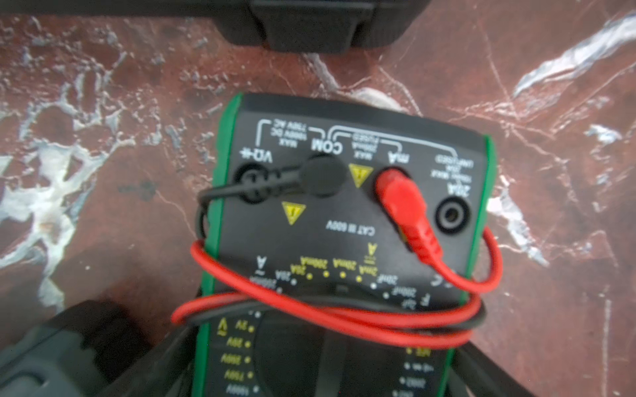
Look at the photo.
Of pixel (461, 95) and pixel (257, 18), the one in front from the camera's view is pixel (257, 18).
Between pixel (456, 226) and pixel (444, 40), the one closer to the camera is pixel (456, 226).
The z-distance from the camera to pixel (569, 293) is 4.1 in.
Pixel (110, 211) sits 3.7 in from the camera.
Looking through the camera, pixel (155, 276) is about 3.8 in away.
